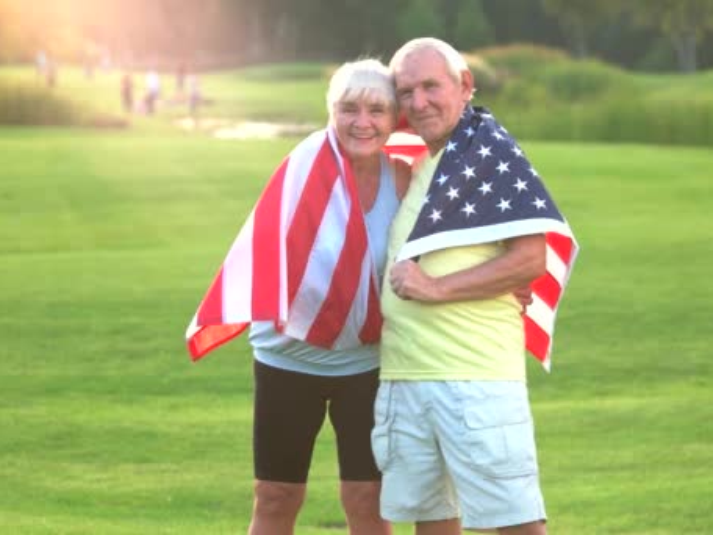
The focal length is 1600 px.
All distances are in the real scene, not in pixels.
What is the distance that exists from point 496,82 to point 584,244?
28.3 m

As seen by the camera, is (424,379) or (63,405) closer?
(424,379)

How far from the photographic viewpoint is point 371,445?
4.61 m

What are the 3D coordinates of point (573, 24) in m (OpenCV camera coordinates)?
(10.23, -11.49, 75.35)

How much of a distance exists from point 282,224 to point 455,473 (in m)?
0.90

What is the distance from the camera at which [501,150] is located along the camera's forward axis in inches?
169

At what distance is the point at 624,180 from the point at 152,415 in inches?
465

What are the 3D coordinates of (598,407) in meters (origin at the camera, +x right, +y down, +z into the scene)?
(1.37, 0.79, 9.03)

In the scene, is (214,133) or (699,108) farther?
(214,133)

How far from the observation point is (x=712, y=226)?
52.1 feet

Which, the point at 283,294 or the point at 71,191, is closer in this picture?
the point at 283,294

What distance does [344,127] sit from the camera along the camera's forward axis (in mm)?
4516

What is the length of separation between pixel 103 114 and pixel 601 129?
1211 cm

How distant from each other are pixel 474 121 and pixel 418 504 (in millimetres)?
1054

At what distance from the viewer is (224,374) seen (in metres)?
10.1

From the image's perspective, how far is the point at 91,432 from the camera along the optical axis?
28.1 ft

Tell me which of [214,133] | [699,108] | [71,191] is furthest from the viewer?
[214,133]

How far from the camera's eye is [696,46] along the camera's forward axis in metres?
74.3

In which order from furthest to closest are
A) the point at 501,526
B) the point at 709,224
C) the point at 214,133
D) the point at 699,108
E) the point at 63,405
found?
the point at 214,133, the point at 699,108, the point at 709,224, the point at 63,405, the point at 501,526

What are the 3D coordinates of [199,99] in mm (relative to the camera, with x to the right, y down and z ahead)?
(-4652, -4977, 47324)

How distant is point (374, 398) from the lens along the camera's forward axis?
15.4 feet

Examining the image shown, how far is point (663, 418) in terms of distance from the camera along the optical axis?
8650 millimetres

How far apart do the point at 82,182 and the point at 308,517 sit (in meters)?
13.9
